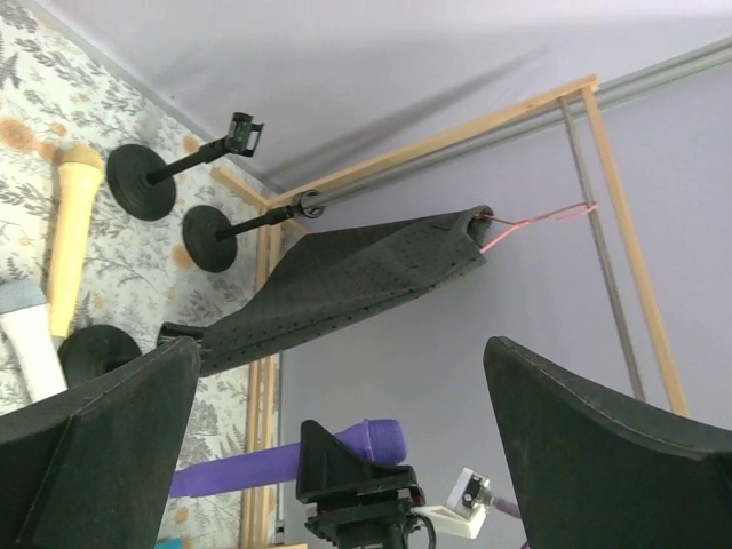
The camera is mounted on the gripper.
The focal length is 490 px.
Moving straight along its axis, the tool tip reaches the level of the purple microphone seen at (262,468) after 8.0 centimetres.
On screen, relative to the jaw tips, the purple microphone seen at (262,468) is lower.
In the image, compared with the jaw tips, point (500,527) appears lower.
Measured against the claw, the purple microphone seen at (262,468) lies left.
